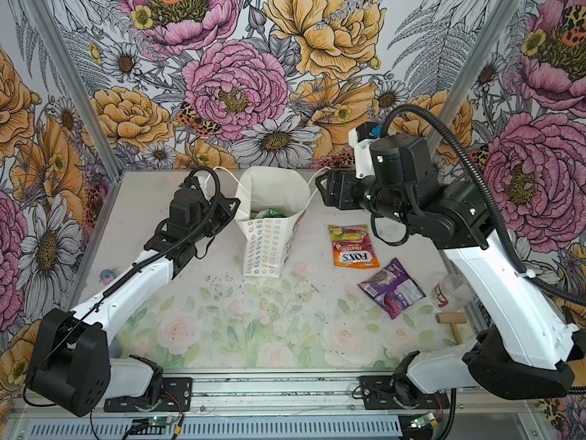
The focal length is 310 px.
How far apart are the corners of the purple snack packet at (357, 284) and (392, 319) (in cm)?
12.5
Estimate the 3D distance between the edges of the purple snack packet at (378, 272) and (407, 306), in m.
0.115
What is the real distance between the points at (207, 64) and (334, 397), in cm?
97.0
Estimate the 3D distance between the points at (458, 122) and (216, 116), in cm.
80.0
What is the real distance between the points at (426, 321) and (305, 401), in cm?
40.3
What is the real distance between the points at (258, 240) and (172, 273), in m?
0.277
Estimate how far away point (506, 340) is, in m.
0.416
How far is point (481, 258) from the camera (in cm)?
38.0
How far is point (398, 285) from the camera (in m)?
0.900
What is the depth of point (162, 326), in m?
0.866
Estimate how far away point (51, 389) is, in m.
0.421
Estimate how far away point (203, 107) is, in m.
1.059
